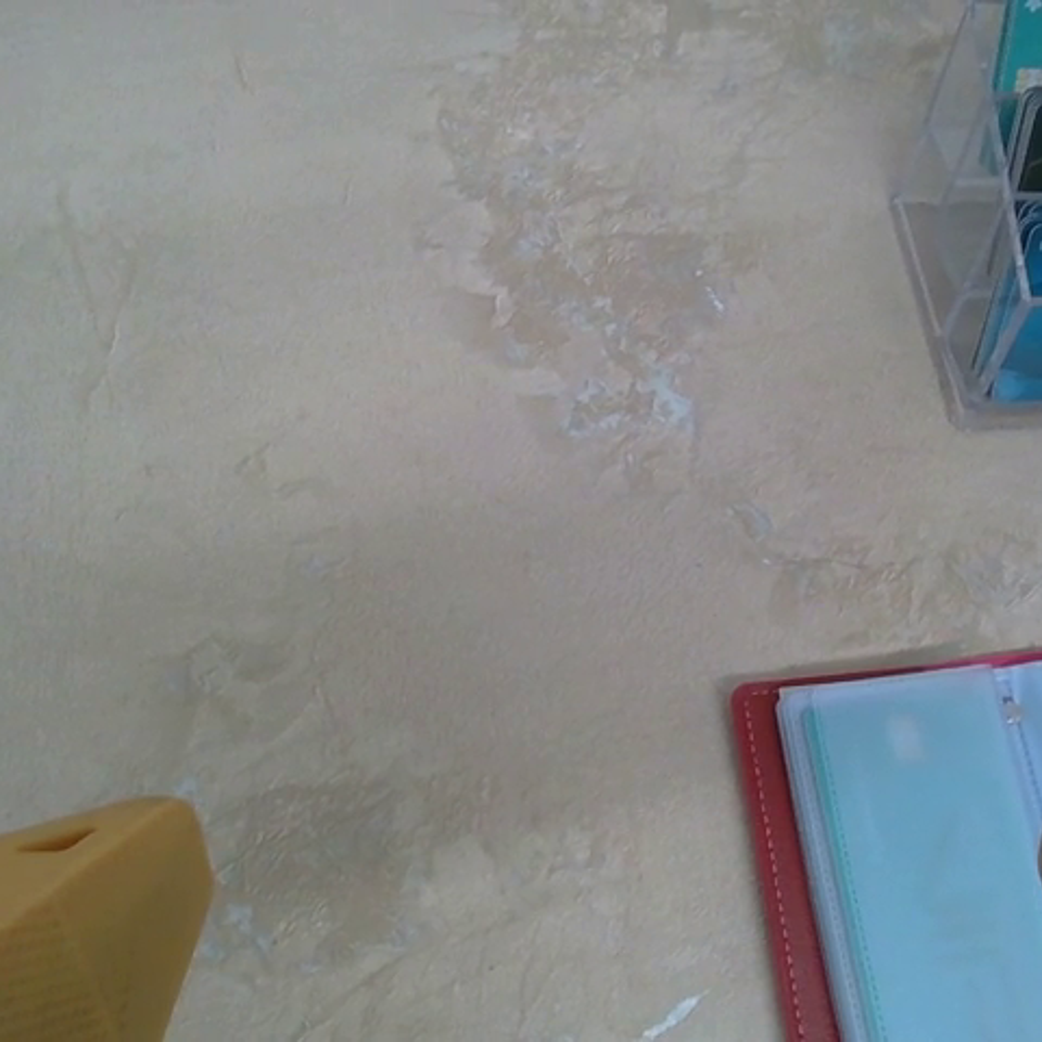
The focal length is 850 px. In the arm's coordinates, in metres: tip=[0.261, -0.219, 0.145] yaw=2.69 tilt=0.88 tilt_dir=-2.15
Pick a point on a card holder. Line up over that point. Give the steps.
Card holder: at (964, 847)
Spot straight below the gripper: (534, 861)
Gap right in the image ≈ 0.108 m
Gap up in the image ≈ 0.004 m
Image right, in the arm's axes = (cos(yaw), sin(yaw)) = (cos(2.69), sin(2.69)) = (-0.900, 0.436)
Image up, in the arm's axes = (-sin(yaw), cos(yaw)) = (-0.436, -0.900)
Move = gap right × image right + gap up × image up = 0.108 × (-0.900, 0.436) + 0.004 × (-0.436, -0.900) = (-0.099, 0.043) m
New position = tip + move = (0.261, -0.219) + (-0.099, 0.043) = (0.162, -0.176) m
Distance to move = √((-0.099)² + 0.043²) = 0.108 m
Already lined up (within 0.02 m)? 0.108 ≥ 0.02, so no
